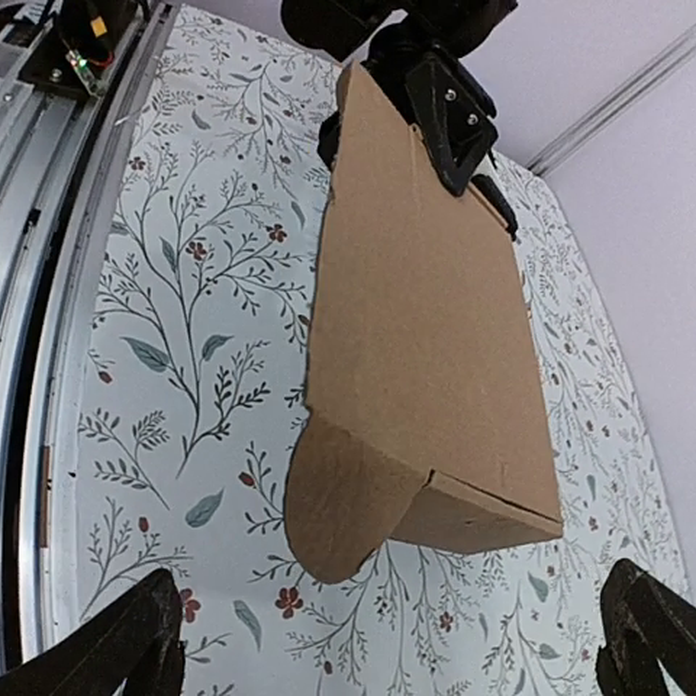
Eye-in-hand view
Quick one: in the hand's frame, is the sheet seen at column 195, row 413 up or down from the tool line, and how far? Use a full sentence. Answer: In the tool frame, the vertical correction needed to align with the sheet seen at column 195, row 413 is 3 inches down.
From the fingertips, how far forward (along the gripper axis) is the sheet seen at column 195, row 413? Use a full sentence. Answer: The forward distance from the fingertips along the tool axis to the sheet seen at column 195, row 413 is 7 inches.
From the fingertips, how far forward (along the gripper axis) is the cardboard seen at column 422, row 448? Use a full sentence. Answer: The forward distance from the fingertips along the tool axis to the cardboard seen at column 422, row 448 is 2 inches.
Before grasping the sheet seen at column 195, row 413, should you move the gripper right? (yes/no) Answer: No
